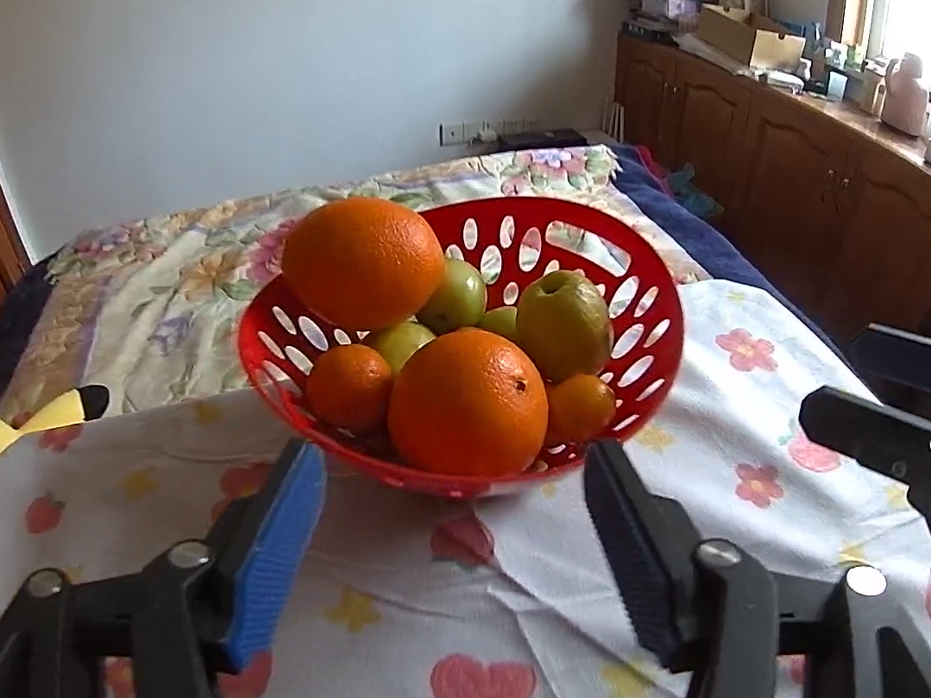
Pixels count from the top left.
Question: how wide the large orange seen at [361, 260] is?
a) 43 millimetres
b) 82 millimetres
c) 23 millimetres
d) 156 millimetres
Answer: b)

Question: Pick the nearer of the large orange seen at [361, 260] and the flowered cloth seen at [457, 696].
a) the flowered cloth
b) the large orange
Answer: a)

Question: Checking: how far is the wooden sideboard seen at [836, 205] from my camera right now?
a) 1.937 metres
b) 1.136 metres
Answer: b)

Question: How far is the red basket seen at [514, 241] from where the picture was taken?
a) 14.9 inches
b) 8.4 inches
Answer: a)

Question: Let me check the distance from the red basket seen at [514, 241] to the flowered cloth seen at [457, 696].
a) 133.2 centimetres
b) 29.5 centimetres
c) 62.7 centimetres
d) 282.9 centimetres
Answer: b)

